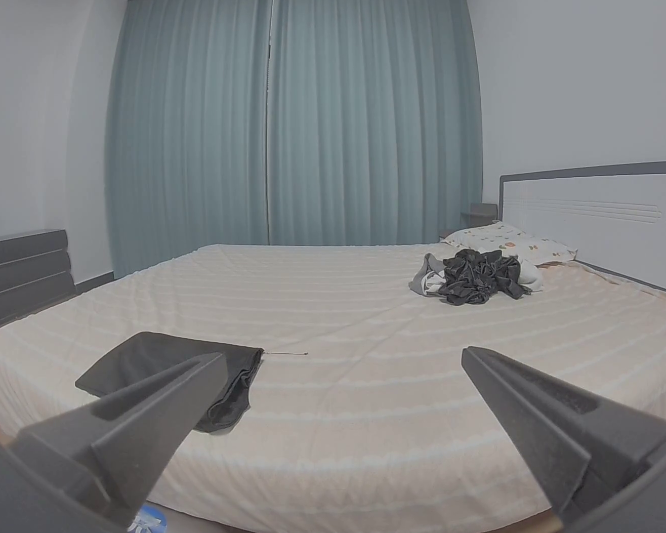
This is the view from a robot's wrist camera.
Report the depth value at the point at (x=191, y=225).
1998 millimeters
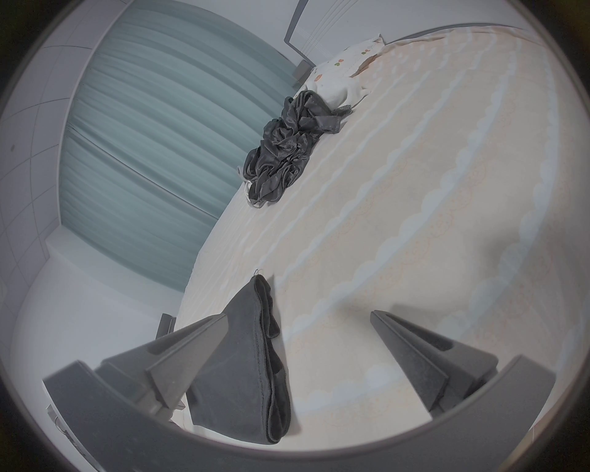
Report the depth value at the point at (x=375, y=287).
115 millimeters
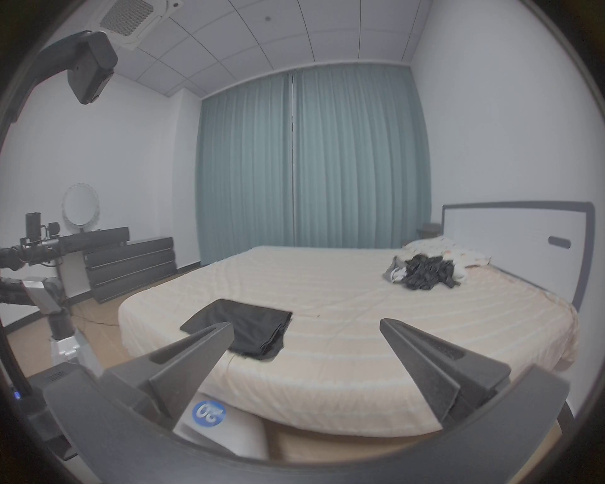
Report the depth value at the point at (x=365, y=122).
1622 millimeters
